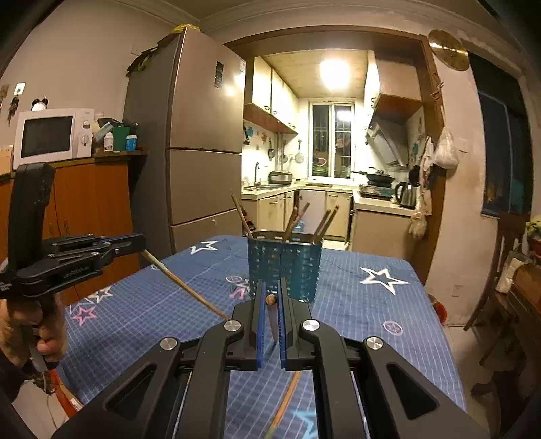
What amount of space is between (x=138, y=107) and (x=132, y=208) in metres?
0.603

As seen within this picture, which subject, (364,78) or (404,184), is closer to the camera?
(404,184)

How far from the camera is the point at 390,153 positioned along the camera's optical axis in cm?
192.3

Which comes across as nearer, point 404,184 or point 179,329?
point 179,329

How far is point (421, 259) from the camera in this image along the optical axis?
117.8cm

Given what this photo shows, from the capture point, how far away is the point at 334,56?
1.572 meters

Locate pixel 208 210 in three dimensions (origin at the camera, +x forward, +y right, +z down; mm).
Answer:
(1071, -322, -103)

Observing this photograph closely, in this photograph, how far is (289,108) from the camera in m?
2.681

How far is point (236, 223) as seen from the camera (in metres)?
1.327

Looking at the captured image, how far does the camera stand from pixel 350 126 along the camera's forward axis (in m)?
3.017

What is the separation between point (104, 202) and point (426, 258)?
1886mm

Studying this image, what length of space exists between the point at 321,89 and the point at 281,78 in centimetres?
73.0

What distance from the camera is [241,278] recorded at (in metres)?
0.526

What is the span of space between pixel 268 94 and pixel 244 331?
2.449 metres

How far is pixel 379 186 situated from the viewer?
1.881m

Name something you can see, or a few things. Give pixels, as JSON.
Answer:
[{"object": "chopstick", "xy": [271, 299]}]

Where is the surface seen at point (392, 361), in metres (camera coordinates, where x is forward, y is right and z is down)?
(0.054, 0.044, 0.047)

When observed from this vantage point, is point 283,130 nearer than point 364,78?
No
